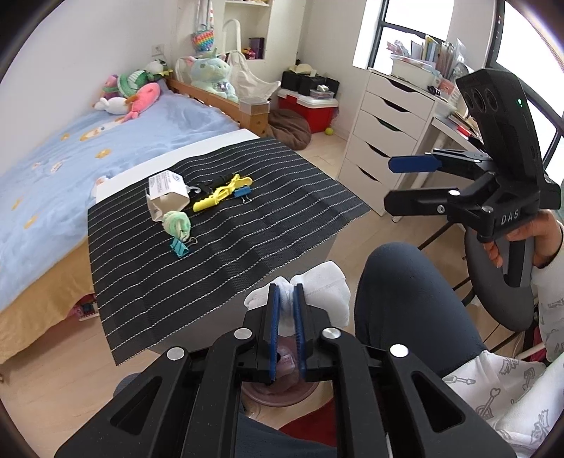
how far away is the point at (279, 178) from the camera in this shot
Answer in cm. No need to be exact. Roughly 37 cm.
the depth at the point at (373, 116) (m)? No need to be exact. Depth: 0.83 m.
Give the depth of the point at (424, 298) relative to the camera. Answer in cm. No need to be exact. Looks like 24 cm.
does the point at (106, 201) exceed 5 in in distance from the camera Yes.
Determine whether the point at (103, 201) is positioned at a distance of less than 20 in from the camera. Yes.
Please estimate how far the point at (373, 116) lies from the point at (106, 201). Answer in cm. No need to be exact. About 104 cm apart.
